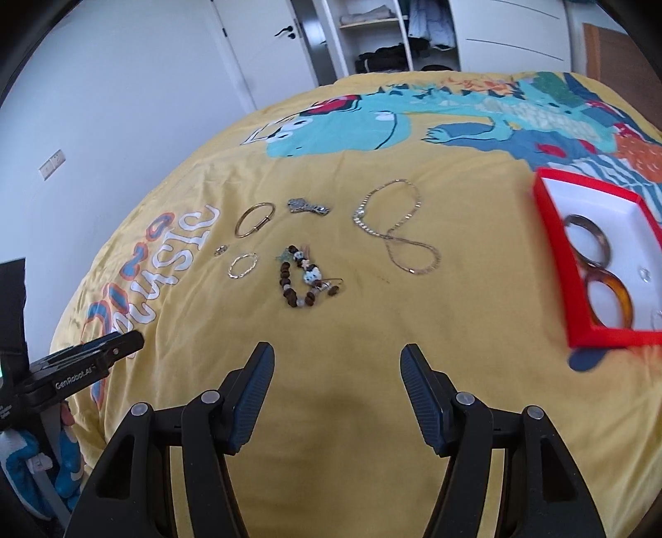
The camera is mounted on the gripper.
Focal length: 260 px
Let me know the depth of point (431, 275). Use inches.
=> 8.3
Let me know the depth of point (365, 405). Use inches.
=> 6.2
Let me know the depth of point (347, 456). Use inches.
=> 5.4
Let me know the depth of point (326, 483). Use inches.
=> 5.1
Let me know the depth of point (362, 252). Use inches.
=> 9.6
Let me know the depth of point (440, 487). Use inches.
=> 4.3
